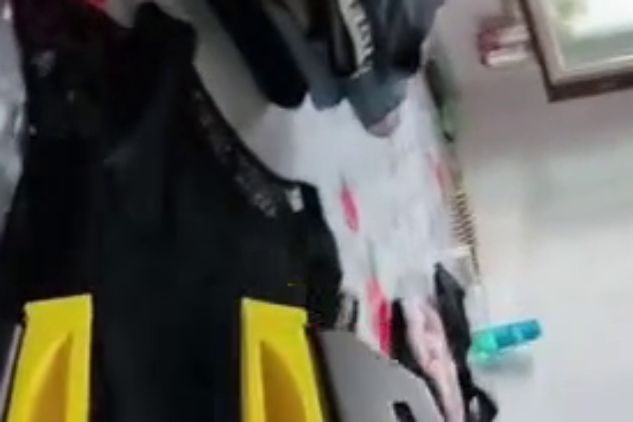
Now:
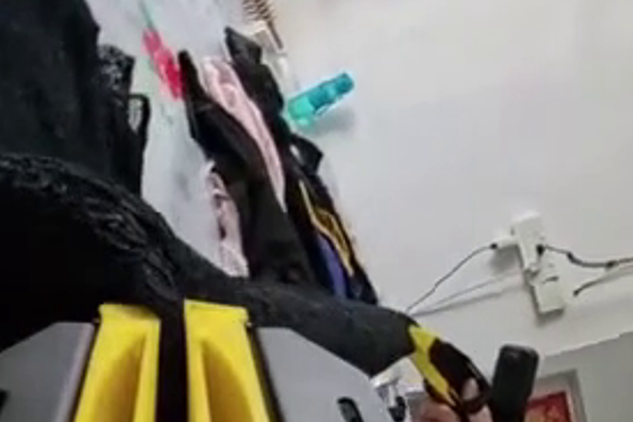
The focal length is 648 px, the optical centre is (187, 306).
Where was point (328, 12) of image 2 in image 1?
[531, 253]
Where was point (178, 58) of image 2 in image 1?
[392, 307]
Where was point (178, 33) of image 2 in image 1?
[396, 272]
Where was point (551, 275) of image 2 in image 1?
out of view
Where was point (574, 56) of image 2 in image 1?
out of view
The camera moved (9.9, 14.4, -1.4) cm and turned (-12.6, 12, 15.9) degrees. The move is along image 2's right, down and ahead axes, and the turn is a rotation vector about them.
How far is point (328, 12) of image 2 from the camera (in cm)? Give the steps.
Same point in image 1: (531, 253)
Lens distortion: too large to triangulate
Depth ≈ 221.7 cm
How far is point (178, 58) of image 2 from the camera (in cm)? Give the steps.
Same point in image 1: (392, 307)
Lens distortion: too large to triangulate
Depth ≈ 113.5 cm
